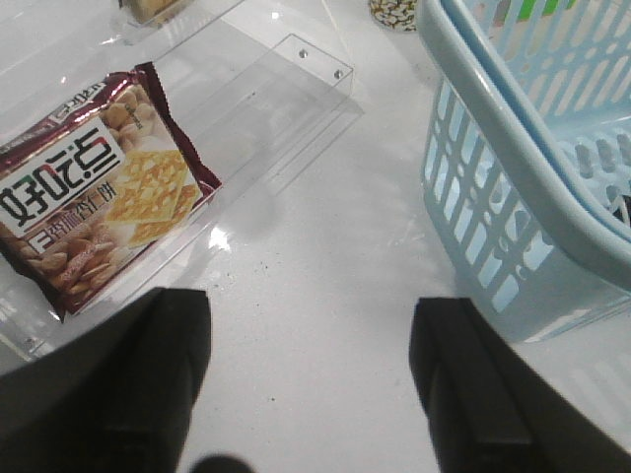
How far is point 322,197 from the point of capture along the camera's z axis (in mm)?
418

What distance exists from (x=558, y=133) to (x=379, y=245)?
0.20 meters

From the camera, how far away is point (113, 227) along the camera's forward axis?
1.090ft

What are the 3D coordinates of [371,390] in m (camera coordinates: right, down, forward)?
(0.038, 0.122, 0.335)

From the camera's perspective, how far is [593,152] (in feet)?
1.43

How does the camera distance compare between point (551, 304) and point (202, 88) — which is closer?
point (551, 304)

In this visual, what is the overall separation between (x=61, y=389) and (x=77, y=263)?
10.97 inches

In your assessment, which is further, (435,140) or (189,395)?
(435,140)

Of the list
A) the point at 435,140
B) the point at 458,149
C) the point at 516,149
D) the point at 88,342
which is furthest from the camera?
the point at 435,140

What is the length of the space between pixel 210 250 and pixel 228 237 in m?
0.02

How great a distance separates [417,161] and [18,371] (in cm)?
39.5

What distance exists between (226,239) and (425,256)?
0.16 meters

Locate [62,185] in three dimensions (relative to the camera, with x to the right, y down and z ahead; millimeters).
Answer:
(-154, -18, 295)

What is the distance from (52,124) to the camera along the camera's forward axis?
294 mm

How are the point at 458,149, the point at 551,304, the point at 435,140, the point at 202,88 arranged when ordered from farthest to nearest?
the point at 202,88
the point at 435,140
the point at 458,149
the point at 551,304

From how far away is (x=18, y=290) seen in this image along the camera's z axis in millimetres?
364

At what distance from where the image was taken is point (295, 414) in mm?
326

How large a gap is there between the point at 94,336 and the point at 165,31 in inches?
12.68

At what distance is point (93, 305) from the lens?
0.36 m

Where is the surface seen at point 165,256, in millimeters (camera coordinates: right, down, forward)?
(-119, 33, 380)

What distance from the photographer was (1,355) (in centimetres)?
34.3

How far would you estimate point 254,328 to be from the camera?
0.36 m
